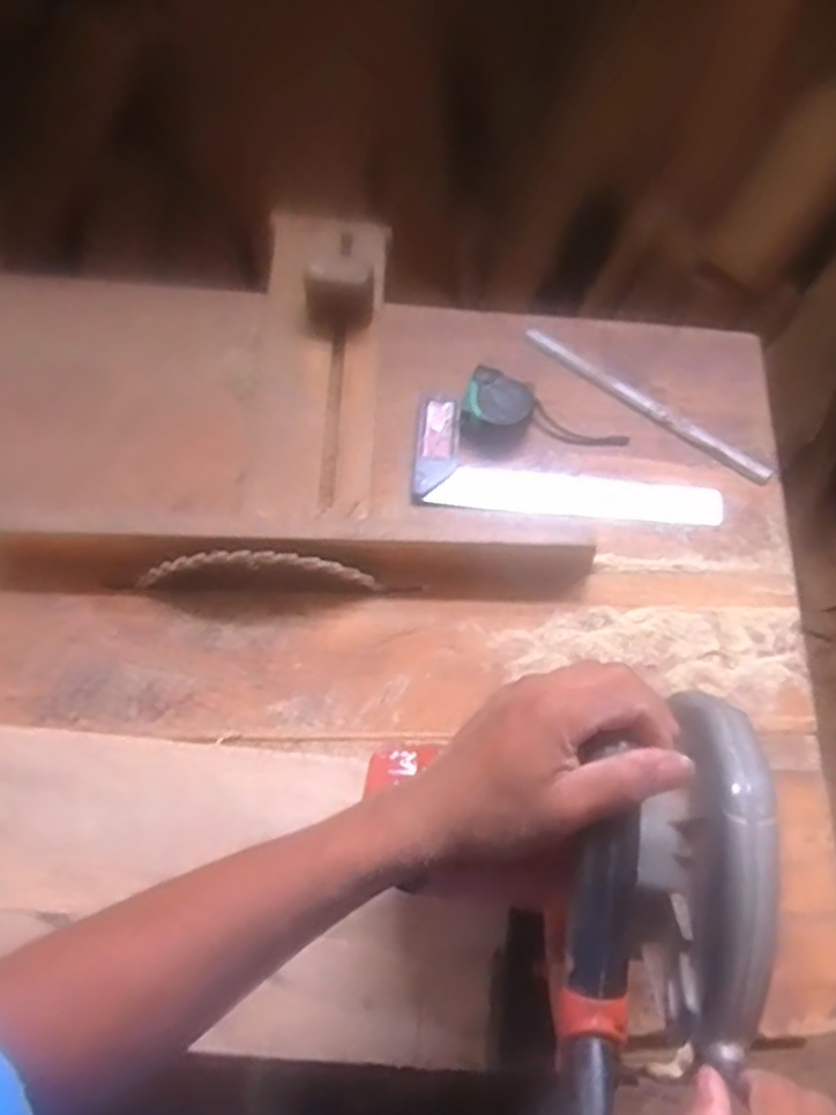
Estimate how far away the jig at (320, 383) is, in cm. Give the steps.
Endpoints: (333, 216), (312, 516)
Real size ≈ 29.9 cm
Size in the image = √((333 - 312)² + (516 - 216)²) = 301 px
Focal length ≈ 830 px
Distance from the camera = focal length · real size / size in the image = 830 · 29.9 / 301 = 82.4 cm
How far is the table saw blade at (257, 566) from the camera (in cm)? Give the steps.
Endpoints: (134, 584), (385, 587)
Real size ≈ 21.8 cm
Size in the image = √((385 - 134)² + (587 - 584)²) = 251 px
Distance from the camera = focal length · real size / size in the image = 830 · 21.8 / 251 = 72.1 cm
